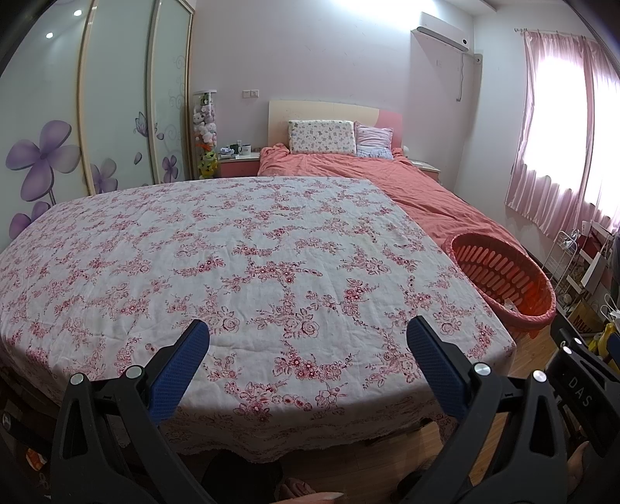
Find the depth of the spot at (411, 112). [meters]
2.33 meters
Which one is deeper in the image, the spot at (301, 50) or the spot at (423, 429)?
the spot at (301, 50)
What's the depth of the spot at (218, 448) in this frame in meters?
0.17 meters
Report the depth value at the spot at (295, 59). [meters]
1.90 meters
